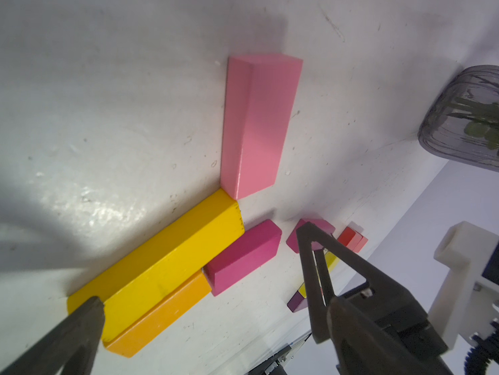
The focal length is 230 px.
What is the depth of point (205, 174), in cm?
11.4
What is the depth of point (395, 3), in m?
0.13
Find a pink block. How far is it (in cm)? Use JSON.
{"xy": [262, 78], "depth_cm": 8.3}
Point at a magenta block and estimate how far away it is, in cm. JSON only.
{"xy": [292, 242], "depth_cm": 21.1}
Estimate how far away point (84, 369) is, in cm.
8.2
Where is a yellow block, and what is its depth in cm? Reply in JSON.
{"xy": [133, 285], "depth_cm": 10.3}
